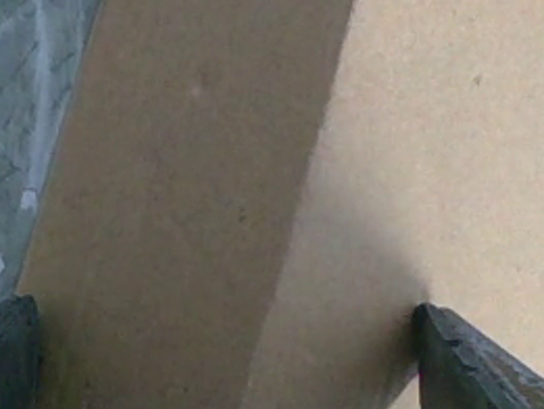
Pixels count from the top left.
What's the camera depth reading for the spot at pixel column 484, row 376?
roughly 11 cm

Quick one: depth of the spot at pixel column 153, row 395?
roughly 13 cm

Give the depth of the spot at pixel column 142, row 186 relative to the camera.
roughly 13 cm

depth from camera for the spot at pixel column 307, row 236
roughly 12 cm

What is the depth value of the spot at pixel column 282, row 359?
roughly 12 cm

How far from the camera would you say the spot at pixel column 411, row 234 is?
roughly 14 cm

